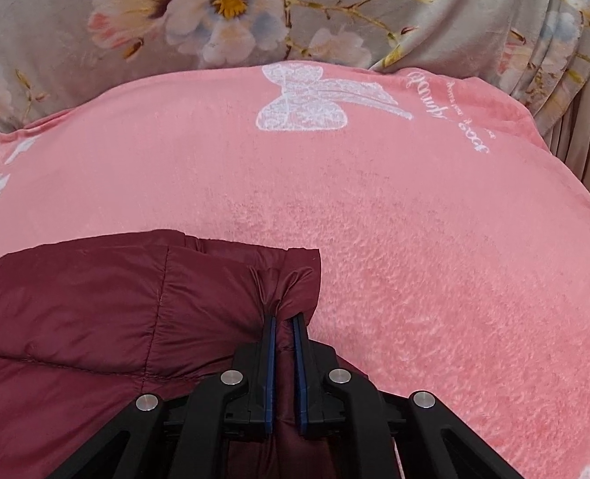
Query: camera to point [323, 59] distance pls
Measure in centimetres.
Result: The camera is 46 cm from point [323, 59].
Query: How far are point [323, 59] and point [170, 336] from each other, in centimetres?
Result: Somewhere around 56 cm.
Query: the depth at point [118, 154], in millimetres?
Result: Roughly 267 mm from the viewpoint.
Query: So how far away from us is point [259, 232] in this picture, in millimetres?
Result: About 179 mm.
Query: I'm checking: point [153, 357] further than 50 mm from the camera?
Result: yes
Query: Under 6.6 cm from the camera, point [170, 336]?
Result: no
